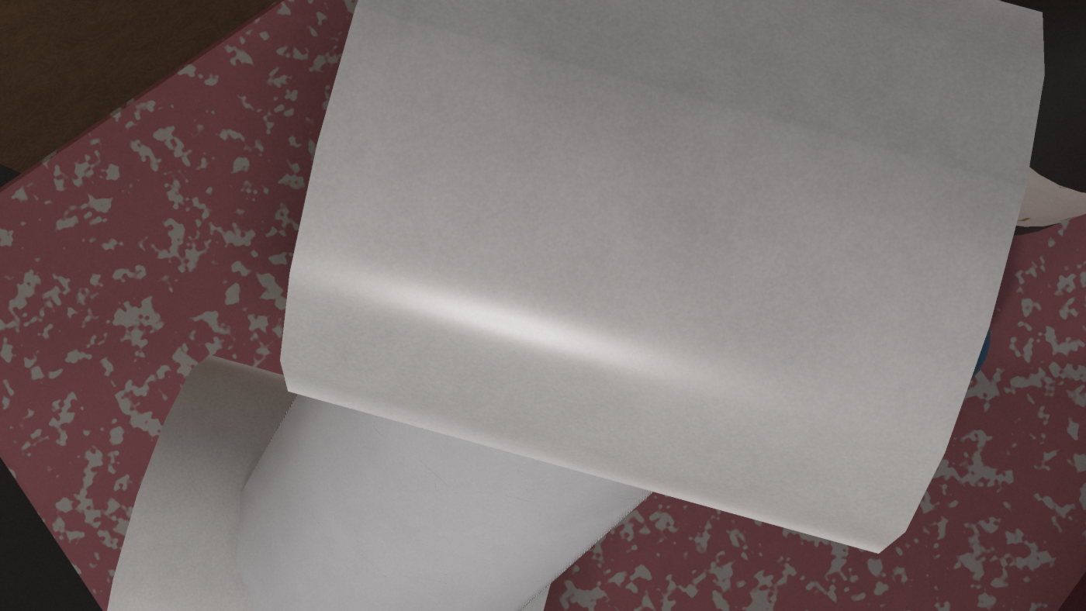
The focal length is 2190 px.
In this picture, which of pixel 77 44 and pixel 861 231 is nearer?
pixel 861 231

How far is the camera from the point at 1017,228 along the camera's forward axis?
0.769 meters

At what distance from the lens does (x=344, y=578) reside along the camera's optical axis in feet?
1.720

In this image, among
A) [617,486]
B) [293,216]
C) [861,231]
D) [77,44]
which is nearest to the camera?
[861,231]

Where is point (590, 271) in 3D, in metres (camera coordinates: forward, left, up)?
(0.360, -0.008, 0.006)

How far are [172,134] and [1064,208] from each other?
0.322 m

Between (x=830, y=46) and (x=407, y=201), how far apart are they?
0.247 ft

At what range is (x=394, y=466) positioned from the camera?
0.462m

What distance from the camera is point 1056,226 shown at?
0.800 meters

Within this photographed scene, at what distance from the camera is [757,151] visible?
35.7 cm

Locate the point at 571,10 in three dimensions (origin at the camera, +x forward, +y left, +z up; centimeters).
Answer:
(36.3, -0.5, 4.9)

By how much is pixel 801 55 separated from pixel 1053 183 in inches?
12.10

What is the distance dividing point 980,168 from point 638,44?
2.34 inches

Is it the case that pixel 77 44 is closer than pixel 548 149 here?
No

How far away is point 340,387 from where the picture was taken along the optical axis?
392mm

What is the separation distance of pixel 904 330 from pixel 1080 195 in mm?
318

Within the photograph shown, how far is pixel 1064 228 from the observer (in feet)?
2.623

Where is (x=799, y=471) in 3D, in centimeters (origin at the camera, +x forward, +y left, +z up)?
(37.6, -4.4, -2.9)

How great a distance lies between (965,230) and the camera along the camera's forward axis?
1.168ft

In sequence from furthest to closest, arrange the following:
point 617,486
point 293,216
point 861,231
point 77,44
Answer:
1. point 77,44
2. point 293,216
3. point 617,486
4. point 861,231

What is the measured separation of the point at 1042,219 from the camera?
0.730 metres

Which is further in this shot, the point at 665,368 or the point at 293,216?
the point at 293,216

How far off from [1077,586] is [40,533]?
85.7cm
